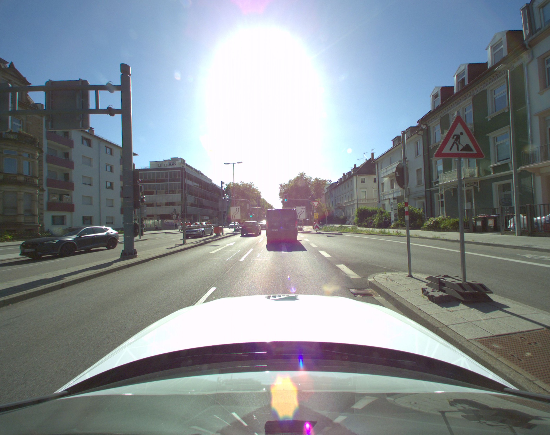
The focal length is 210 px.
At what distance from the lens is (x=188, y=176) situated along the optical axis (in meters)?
59.6

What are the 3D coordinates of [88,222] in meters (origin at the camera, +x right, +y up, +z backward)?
(-27.19, -0.90, -29.34)

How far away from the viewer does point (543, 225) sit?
1023cm

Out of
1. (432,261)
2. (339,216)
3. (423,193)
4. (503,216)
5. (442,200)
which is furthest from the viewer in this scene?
(339,216)

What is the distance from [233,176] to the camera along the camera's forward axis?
1017 inches

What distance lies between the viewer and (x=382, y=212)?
30683 millimetres

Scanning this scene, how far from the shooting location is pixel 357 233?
1876 centimetres

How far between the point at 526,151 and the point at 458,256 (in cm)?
1365

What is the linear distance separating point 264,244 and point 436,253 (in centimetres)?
826

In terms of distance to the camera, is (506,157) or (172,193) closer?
(506,157)

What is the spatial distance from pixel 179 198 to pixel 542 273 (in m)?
61.7

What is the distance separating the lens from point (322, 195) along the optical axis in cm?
7893

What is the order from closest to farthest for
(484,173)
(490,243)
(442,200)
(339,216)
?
(490,243) → (484,173) → (442,200) → (339,216)

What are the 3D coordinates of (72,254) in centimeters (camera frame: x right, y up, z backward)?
(-1143, -211, -1142)

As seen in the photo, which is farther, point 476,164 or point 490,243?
point 476,164

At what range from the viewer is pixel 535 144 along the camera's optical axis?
1354 centimetres

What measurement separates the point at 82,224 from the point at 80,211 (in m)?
1.87

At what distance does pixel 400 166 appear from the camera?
4.28m

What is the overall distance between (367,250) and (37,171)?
3218 cm

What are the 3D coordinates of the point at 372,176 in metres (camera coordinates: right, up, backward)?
(21.77, 8.98, -47.57)

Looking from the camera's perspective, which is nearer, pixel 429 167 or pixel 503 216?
pixel 503 216

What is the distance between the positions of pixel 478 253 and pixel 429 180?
1974 centimetres

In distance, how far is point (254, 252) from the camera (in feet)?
31.4
